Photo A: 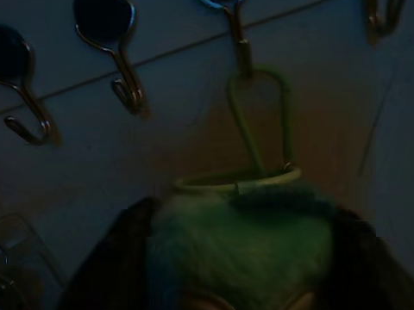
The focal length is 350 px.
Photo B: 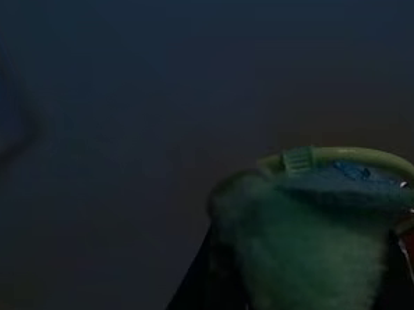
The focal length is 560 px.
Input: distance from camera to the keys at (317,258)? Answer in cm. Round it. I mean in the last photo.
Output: 8 cm
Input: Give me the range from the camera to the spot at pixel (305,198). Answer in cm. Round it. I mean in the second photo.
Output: 8 cm
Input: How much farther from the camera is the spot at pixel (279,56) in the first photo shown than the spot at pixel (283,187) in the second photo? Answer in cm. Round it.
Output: 2 cm
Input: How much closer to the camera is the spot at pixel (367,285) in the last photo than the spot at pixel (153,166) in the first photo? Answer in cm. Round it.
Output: 5 cm
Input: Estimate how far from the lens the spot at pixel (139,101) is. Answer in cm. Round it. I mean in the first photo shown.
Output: 12 cm
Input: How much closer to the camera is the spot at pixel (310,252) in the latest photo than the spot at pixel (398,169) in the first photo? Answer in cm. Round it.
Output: 4 cm
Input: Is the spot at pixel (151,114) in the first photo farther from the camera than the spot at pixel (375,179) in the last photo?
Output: Yes
